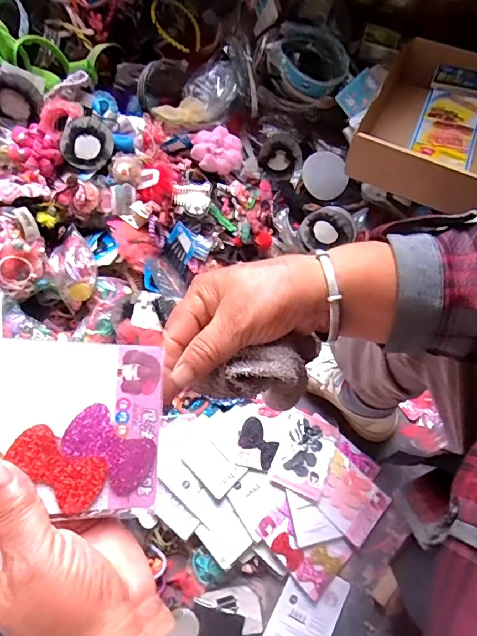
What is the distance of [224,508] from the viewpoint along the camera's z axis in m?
0.673

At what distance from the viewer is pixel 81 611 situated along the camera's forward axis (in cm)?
20.4

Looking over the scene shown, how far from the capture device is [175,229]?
816mm

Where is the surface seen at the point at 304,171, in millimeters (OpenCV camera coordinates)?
(129, -285, 852)

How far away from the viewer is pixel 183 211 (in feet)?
2.729

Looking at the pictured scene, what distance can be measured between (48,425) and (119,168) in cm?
65.0

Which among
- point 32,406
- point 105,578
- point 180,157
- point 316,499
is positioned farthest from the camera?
point 180,157

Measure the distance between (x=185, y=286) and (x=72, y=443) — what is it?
2.000ft

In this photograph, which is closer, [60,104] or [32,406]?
[32,406]

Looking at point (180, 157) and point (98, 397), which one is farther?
point (180, 157)

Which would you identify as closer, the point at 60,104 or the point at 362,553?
the point at 362,553

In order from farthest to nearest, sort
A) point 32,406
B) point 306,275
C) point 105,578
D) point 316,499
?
point 316,499, point 306,275, point 32,406, point 105,578

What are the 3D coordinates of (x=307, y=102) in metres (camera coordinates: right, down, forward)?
(0.144, -0.446, 0.906)

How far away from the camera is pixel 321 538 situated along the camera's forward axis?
68.1 cm

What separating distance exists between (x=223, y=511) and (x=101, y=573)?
0.488m

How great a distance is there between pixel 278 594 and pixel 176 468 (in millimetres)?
255

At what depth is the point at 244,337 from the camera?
266 millimetres

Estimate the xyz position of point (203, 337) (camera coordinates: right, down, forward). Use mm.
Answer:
(-21, 12, 267)

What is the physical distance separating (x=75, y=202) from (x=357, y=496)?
70.2cm

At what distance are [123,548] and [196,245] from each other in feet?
2.032

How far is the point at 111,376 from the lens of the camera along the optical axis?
263mm

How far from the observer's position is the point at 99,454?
0.250m

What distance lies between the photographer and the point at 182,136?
34.04 inches
